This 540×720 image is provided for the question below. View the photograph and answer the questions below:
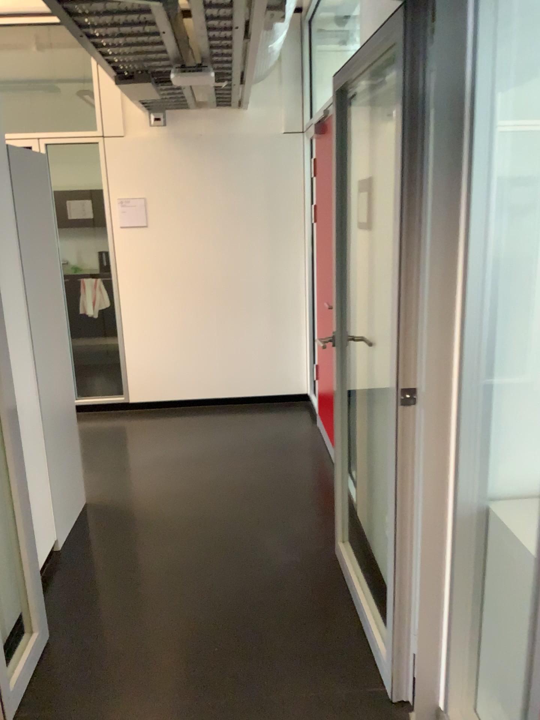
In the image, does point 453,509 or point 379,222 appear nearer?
point 453,509

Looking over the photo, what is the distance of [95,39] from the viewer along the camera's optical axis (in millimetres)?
2523

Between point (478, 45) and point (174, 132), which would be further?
point (174, 132)

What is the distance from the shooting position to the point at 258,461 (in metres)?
3.91

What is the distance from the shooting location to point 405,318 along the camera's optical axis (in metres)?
1.70

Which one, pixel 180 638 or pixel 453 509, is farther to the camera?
pixel 180 638

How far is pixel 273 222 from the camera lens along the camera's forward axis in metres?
4.75

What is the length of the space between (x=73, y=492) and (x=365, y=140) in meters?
2.26

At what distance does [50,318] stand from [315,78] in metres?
2.86

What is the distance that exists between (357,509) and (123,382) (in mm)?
2746

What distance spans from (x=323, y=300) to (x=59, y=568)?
224 centimetres

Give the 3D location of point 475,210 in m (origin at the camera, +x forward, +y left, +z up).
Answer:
(1.48, -0.51, 0.35)

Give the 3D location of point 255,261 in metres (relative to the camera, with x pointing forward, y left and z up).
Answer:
(4.80, 0.10, 0.72)

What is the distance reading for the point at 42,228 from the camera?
269 centimetres

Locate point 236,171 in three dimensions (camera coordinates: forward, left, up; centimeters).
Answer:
(462, 25, 139)

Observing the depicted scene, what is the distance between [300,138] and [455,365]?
11.5 ft

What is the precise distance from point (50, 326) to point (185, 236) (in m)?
2.04

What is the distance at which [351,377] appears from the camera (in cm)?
272

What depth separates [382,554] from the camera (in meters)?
2.45

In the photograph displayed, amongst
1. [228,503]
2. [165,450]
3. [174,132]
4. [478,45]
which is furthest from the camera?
[174,132]

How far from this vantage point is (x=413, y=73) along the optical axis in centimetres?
158

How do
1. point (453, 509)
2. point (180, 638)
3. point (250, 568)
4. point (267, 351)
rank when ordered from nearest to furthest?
point (453, 509) → point (180, 638) → point (250, 568) → point (267, 351)

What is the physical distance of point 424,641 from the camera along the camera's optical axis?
1811mm
